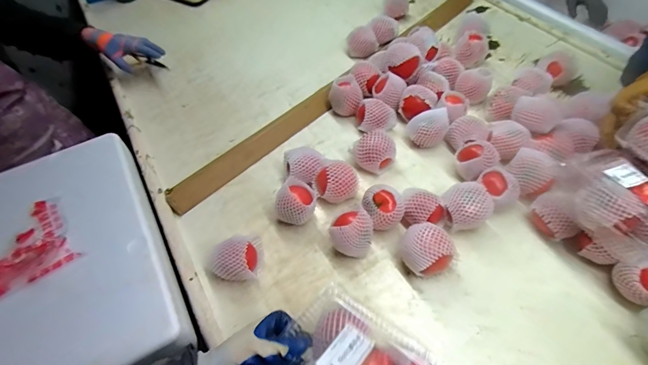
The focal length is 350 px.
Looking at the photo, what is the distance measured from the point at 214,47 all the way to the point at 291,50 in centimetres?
23.8

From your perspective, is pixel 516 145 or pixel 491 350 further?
pixel 516 145

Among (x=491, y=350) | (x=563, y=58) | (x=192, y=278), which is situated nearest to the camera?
(x=491, y=350)

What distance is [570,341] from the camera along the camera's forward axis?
0.526 m

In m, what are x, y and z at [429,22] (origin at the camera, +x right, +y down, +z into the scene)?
(0.326, -0.495, 1.087)

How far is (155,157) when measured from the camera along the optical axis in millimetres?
800

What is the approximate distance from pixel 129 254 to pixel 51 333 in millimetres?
158

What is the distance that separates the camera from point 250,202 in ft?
2.394

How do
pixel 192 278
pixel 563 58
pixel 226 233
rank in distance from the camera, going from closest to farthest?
pixel 192 278, pixel 226 233, pixel 563 58

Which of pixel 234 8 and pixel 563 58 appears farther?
pixel 234 8

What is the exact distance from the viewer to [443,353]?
546 mm

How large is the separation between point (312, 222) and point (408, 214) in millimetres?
185

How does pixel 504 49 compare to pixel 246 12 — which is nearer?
pixel 504 49

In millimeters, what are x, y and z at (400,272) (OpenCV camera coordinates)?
(136, 161, 629)

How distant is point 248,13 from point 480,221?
995 mm

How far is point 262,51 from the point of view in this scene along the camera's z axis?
1.087 meters

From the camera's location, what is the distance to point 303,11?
116.1 cm

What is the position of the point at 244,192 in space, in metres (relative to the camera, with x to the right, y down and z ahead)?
(-0.170, 0.022, 0.753)

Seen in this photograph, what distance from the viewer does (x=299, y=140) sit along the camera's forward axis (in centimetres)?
82.7

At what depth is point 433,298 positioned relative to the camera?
0.598 meters

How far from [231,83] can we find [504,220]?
0.745m

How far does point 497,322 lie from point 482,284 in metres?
0.066

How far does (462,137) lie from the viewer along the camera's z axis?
2.489 feet
